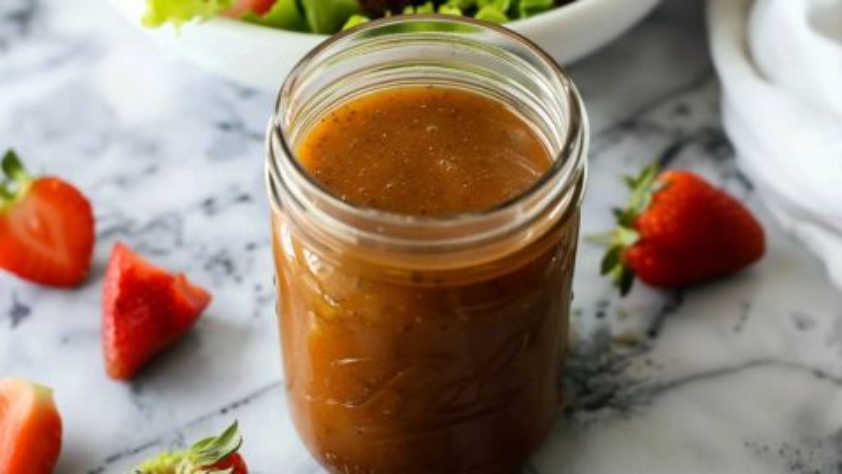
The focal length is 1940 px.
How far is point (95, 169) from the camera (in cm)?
55.8
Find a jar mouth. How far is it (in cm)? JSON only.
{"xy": [446, 32], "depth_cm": 45.2}
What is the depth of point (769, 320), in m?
0.518
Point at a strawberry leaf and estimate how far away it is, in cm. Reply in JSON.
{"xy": [627, 227], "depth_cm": 51.3}
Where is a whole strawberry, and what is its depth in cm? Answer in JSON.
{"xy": [679, 232], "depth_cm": 51.1}
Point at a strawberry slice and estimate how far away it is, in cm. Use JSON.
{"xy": [144, 311], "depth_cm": 50.4}
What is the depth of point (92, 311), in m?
0.522
